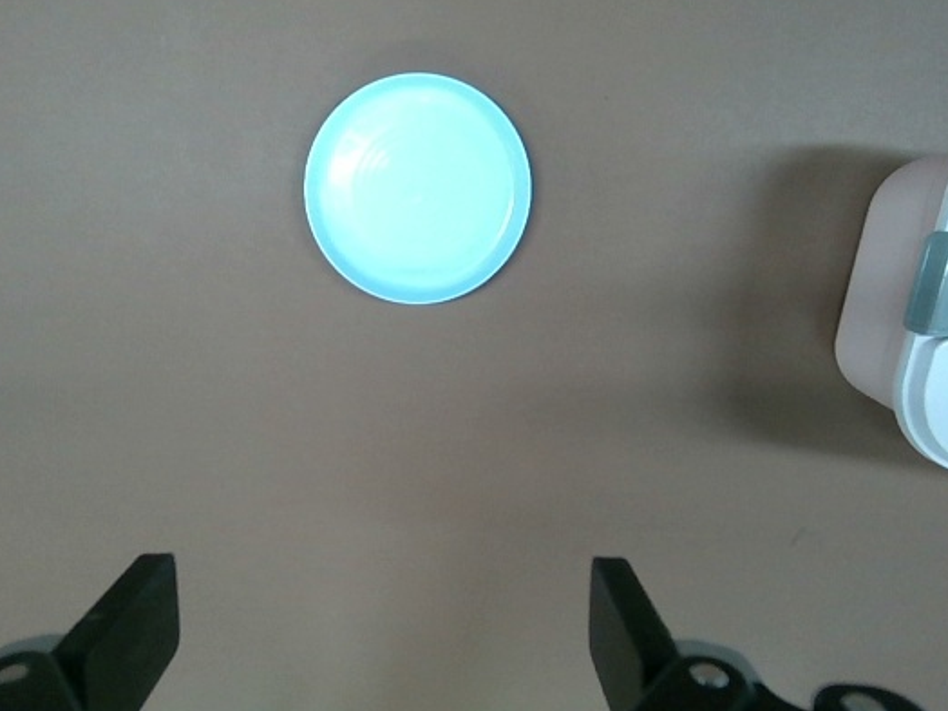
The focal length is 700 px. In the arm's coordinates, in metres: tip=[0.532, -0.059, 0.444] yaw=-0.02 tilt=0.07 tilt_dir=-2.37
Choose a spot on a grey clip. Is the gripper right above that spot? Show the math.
Grey clip: pixel (947, 284)
Where the gripper would land: (440, 332)
Error right in the image: about 0.317 m
Error up in the image: about 0.047 m
Image right, in the arm's axes = (cos(yaw), sin(yaw)) = (cos(-0.02), sin(-0.02)) = (1.000, -0.020)
Image up, in the arm's axes = (-sin(yaw), cos(yaw)) = (0.020, 1.000)
Move = error right * image right + error up * image up = 0.317 * (1.000, -0.020) + 0.047 * (0.020, 1.000) = (0.318, 0.041) m
Goal = tip + move = (0.532, -0.059) + (0.318, 0.041) = (0.850, -0.018) m
Distance to move = sqrt(0.318^2 + 0.041^2) = 0.321 m
Lined up (within 0.02 m)? 0.321 >= 0.02, so no
